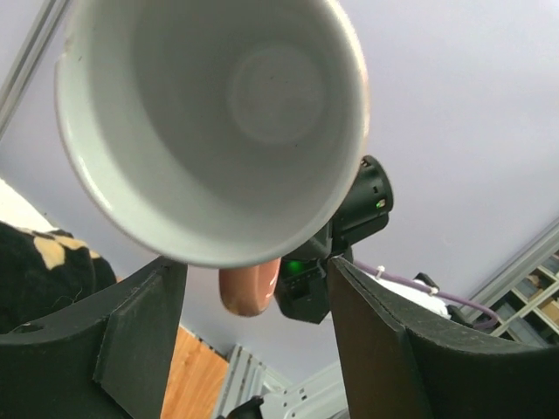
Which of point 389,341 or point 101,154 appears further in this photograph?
point 101,154

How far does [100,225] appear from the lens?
836 mm

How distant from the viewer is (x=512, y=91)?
67.8cm

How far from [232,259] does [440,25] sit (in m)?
0.709

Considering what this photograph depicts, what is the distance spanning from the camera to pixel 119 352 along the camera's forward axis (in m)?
0.078

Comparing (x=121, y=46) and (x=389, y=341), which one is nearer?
(x=389, y=341)

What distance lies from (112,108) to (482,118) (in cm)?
72.6

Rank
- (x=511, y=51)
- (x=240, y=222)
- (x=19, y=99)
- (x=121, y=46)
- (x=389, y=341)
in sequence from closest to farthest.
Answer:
(x=389, y=341), (x=121, y=46), (x=240, y=222), (x=511, y=51), (x=19, y=99)

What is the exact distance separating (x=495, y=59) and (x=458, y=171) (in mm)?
197

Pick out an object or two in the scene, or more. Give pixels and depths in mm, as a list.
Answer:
- handle (249,292): 137 mm

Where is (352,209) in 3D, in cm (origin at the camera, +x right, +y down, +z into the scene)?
(6.1, 0.1, 32.4)

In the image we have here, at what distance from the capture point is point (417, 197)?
742 mm

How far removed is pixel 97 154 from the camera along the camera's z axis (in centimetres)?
10.6

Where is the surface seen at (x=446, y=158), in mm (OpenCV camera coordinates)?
(308, -94, 718)

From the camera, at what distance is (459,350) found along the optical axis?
2.17 inches

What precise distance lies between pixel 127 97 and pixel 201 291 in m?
0.786

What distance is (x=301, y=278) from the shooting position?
33.9cm

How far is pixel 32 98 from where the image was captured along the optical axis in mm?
775
